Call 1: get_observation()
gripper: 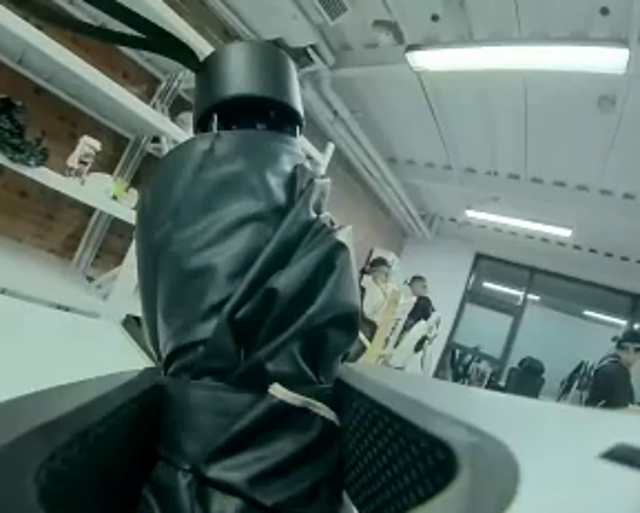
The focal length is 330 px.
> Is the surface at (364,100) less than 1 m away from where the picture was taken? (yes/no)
No
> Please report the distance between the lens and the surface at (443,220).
The photo places the surface at (443,220) at a depth of 5.48 m.
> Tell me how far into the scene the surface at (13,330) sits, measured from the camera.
Seen from the camera, the surface at (13,330) lies at a depth of 0.42 m.
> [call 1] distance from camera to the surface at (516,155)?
The camera sees the surface at (516,155) at a depth of 3.08 m.
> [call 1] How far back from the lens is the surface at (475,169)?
The camera is separated from the surface at (475,169) by 3.64 m.
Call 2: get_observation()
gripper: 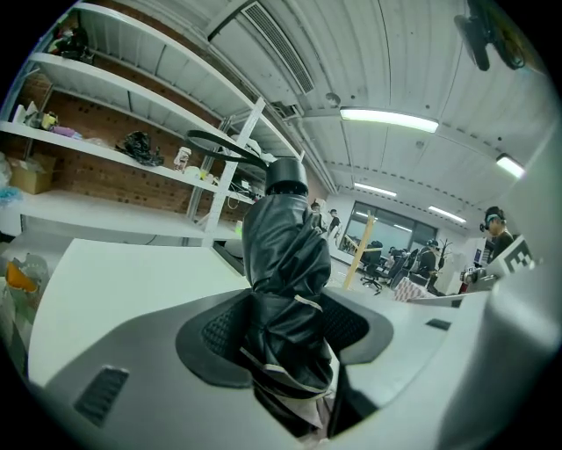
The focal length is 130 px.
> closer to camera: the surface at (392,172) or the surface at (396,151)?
Depth-wise, of the surface at (392,172) and the surface at (396,151), the nearer is the surface at (396,151).
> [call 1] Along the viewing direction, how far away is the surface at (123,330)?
The camera sees the surface at (123,330) at a depth of 0.71 m.
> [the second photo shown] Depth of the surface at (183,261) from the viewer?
The scene depth at the surface at (183,261) is 0.35 m.
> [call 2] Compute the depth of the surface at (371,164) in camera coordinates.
The depth of the surface at (371,164) is 2.77 m.
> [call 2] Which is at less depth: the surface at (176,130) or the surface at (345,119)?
When the surface at (176,130) and the surface at (345,119) are compared by distance to the camera, the closer is the surface at (176,130).
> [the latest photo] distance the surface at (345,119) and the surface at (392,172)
The distance separating the surface at (345,119) and the surface at (392,172) is roughly 2.23 m.
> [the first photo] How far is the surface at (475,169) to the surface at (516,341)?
The distance separating the surface at (475,169) and the surface at (516,341) is roughly 2.70 m.
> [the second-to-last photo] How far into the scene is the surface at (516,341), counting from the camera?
In camera coordinates, the surface at (516,341) has a depth of 4.76 m.
